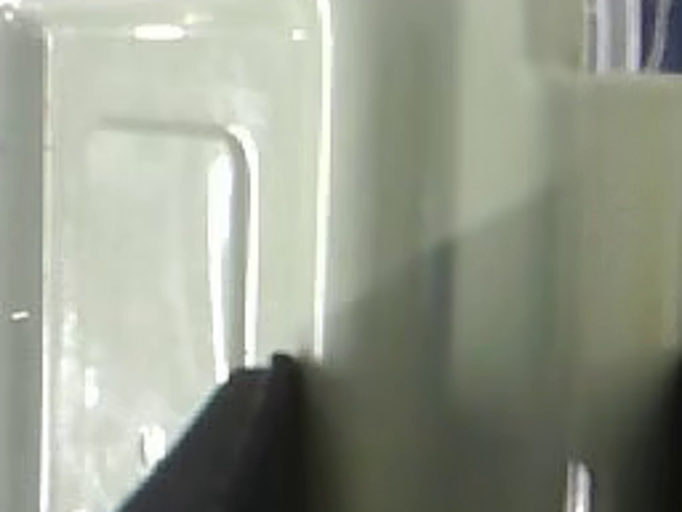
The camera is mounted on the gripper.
[INFO] the lid at x=305, y=108 vs the spot at x=121, y=406 farther: The spot at x=121, y=406
[INFO] closer: the spot at x=329, y=137 or the spot at x=94, y=428: The spot at x=329, y=137
[INFO] the spot at x=438, y=356 observed depth: 4.2 inches
[INFO] camera-nearest of the spot at x=430, y=452 and the spot at x=145, y=356: The spot at x=430, y=452
[INFO] distance between the spot at x=329, y=137 and the lid at x=305, y=108: 0.2 inches
[INFO] the spot at x=576, y=22 depth value: 4.0 inches
